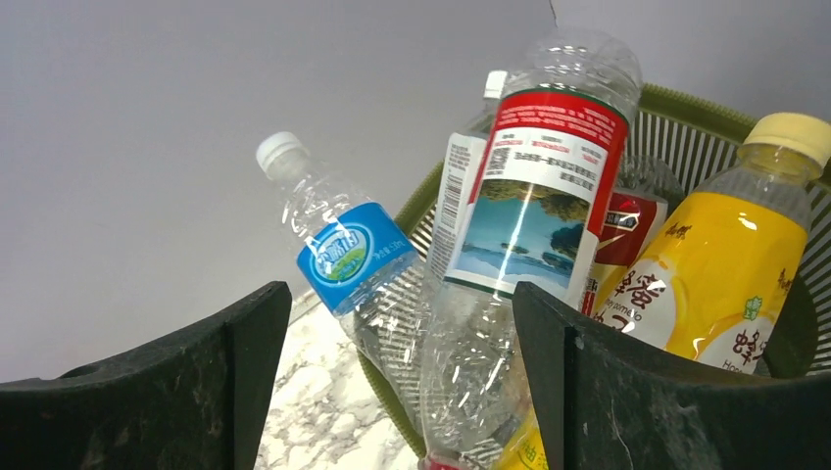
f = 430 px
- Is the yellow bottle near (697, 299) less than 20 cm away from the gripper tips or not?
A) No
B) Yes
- B
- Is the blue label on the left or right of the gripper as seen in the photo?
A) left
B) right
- A
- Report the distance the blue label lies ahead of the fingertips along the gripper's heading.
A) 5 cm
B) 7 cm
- B
